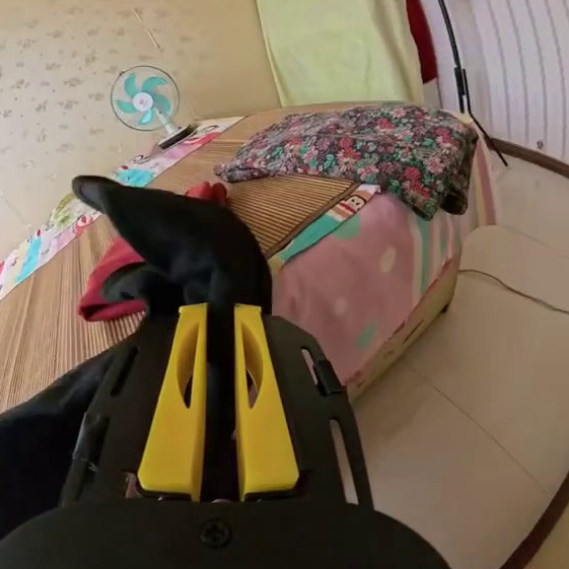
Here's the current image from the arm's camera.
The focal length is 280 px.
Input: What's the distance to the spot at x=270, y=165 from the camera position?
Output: 66.2 cm.
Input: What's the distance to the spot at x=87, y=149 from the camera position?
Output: 134.9 cm.
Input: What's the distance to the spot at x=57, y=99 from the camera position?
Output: 110.3 cm.
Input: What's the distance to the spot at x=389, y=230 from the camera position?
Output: 52.9 cm.
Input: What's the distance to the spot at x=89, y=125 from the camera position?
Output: 129.2 cm.
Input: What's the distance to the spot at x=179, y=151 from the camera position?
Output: 120.1 cm.
